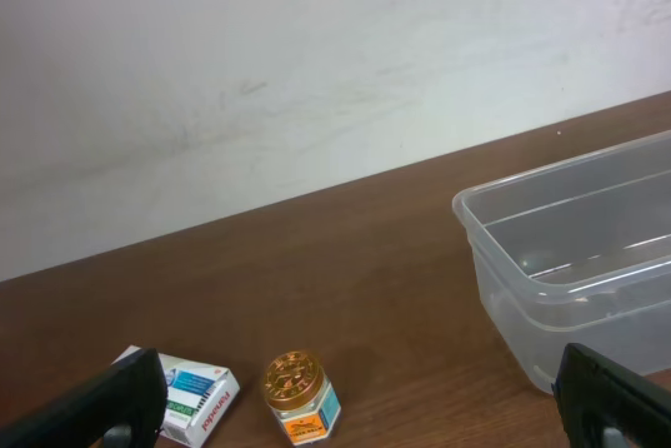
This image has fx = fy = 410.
Swinging the camera left or right: which one points it more away from the container located at (615, 234)?

left

For a narrow frame that holds only half the photo, right or left, which half should go in so the part of the box located at (201, 383) is included?

left

If the gripper is at the image centre, which way, right or left, must it move in the image to reach the container located at (615, 234)?

right

